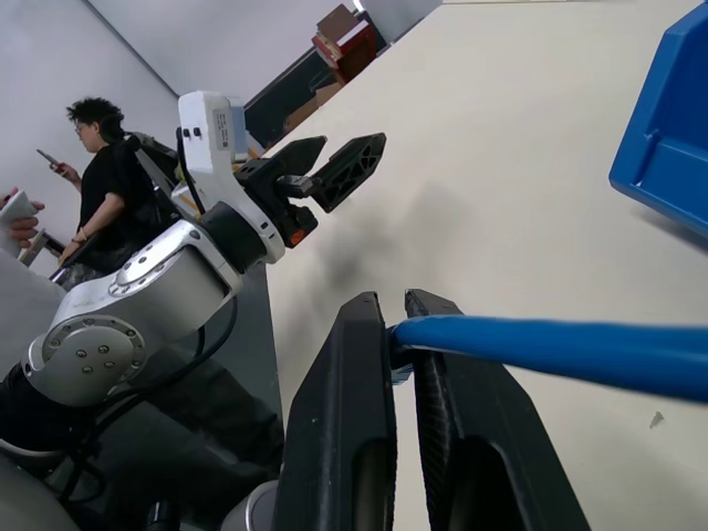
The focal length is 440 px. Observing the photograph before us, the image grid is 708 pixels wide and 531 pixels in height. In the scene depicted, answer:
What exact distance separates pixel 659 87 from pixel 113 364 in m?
0.315

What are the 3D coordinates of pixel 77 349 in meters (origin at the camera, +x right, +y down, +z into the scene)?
(-0.159, 0.046, 0.255)

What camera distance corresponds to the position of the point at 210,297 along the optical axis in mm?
272

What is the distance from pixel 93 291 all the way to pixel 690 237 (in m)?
0.321

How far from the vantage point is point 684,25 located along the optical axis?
0.165 metres

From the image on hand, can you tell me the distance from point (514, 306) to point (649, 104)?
10.9 cm

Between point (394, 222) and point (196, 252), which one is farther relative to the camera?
point (394, 222)

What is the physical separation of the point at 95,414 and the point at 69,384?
0.043 meters

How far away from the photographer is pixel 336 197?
0.967 feet

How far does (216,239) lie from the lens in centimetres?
27.0

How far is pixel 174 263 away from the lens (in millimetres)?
252

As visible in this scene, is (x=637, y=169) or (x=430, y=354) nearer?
(x=430, y=354)

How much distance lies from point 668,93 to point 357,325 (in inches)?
6.93

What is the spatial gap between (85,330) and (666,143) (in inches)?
11.98

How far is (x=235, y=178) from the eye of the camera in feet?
0.870

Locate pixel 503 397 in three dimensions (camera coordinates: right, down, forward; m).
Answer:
(0.023, 0.019, 0.065)

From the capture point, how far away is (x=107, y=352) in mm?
262

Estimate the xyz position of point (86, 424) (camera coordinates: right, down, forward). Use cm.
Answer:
(-17.8, 10.4, 29.5)

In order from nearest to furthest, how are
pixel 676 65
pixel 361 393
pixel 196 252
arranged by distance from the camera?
1. pixel 361 393
2. pixel 676 65
3. pixel 196 252

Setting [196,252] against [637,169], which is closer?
[637,169]

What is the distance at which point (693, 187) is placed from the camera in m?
0.165

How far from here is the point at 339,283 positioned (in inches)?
13.49

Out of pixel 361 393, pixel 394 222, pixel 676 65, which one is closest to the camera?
pixel 361 393
